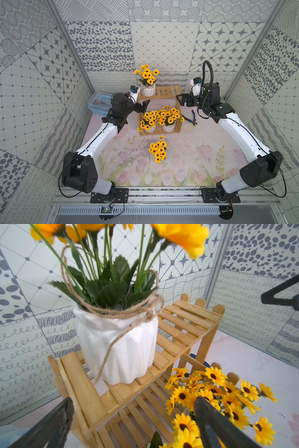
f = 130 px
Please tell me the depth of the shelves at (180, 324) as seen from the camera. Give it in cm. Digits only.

22.4

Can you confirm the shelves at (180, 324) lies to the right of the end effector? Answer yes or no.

yes

